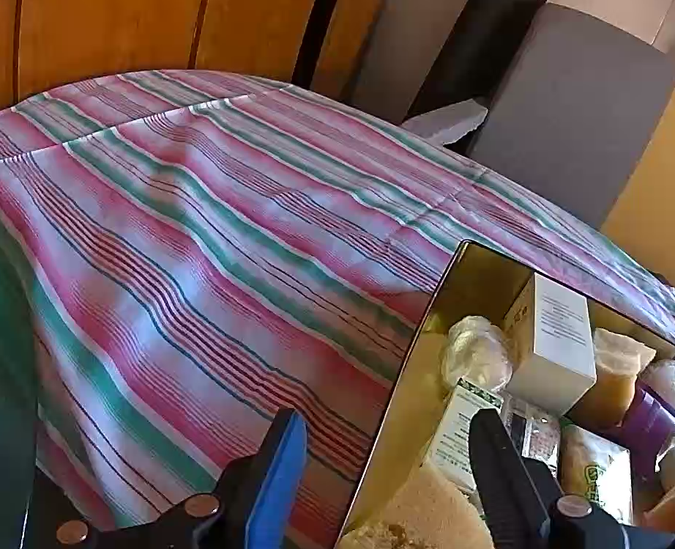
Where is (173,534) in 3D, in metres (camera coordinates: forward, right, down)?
(0.067, -0.031, 0.045)

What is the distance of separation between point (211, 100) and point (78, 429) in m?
0.48

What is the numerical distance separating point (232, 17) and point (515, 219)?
69.7 centimetres

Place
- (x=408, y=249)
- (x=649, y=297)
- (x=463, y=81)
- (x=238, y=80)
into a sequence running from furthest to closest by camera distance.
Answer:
(x=463, y=81) → (x=238, y=80) → (x=649, y=297) → (x=408, y=249)

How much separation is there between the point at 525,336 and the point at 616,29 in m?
0.98

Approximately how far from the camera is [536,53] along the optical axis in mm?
906

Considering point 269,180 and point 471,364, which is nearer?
point 471,364

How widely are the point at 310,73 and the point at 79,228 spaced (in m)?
0.96

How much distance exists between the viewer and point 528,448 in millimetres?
225

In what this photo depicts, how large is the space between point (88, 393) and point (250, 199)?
235mm

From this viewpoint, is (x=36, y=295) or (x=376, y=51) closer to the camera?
(x=36, y=295)

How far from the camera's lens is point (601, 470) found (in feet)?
0.68

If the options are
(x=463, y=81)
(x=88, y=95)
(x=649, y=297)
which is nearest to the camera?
(x=649, y=297)

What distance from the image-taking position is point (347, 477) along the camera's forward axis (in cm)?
21.3

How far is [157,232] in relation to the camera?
0.32m

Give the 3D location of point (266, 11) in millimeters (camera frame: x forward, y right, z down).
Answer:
(863, -170, -576)

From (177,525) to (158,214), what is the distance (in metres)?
0.30

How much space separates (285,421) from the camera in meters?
0.11

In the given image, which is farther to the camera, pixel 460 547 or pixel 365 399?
pixel 365 399

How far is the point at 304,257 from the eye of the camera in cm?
34.6

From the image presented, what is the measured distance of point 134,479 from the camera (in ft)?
0.60

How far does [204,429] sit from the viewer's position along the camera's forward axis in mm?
212

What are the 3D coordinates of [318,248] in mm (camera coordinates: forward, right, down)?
(359, -15, -20)
